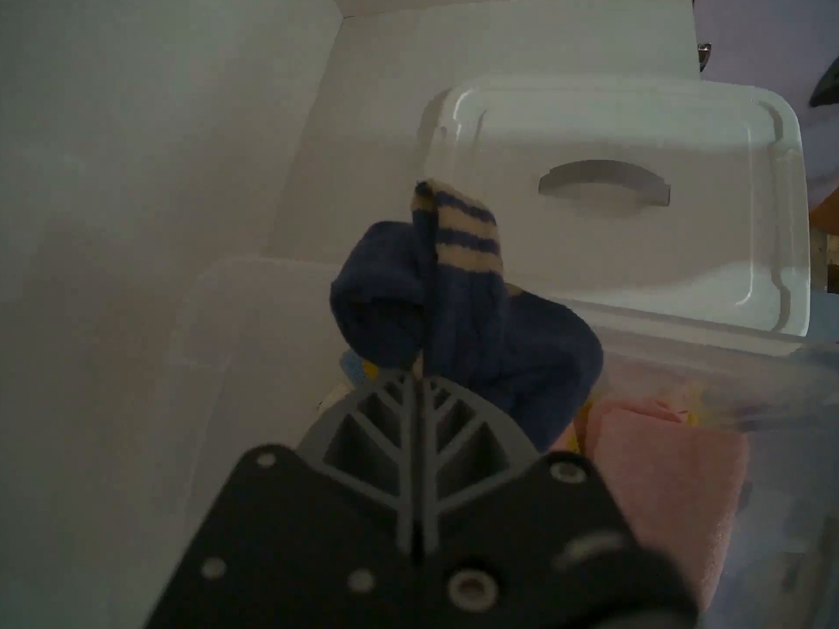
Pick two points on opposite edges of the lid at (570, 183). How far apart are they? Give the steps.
True size: about 40.7 cm
Edges: (425, 164), (807, 215)
Size in the image = sqrt((807 - 425)^2 + (215 - 164)^2) = 385 px
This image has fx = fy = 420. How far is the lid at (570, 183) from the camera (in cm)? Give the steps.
Depth = focal length * true size / size in the image = 420 * 40.7 / 385 = 44.4 cm
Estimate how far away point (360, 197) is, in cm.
54.1
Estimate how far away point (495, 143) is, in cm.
49.2
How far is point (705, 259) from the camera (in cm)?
37.9
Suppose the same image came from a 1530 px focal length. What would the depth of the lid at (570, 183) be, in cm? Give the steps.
Depth = focal length * true size / size in the image = 1530 * 40.7 / 385 = 161.7 cm
